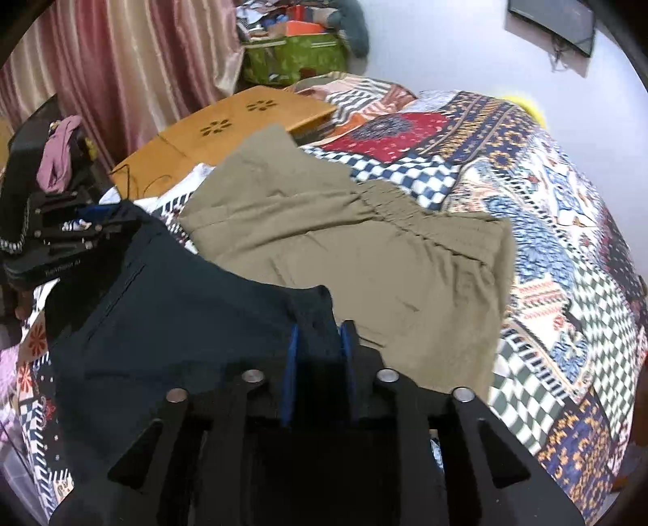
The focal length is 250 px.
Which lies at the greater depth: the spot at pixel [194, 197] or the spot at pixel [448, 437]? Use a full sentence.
Seen from the camera, of the spot at pixel [194, 197] and the spot at pixel [448, 437] the further one is the spot at pixel [194, 197].
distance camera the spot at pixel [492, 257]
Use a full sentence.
The spot at pixel [492, 257] sits 0.160 meters from the camera.
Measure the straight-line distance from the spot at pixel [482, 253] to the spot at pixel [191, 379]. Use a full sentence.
A string stretched from the spot at pixel [482, 253] to the spot at pixel [191, 379] would measure 0.221 meters.
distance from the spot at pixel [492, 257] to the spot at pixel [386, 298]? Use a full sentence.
Between the spot at pixel [492, 257] and the spot at pixel [386, 298], the distance is 0.094 meters.
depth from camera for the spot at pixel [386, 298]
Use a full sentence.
Along the camera's viewing axis, the spot at pixel [386, 298] is 0.163 meters out.
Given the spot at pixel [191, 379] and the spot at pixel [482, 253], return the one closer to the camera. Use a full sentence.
Between the spot at pixel [191, 379] and the spot at pixel [482, 253], the one more in the foreground is the spot at pixel [191, 379].
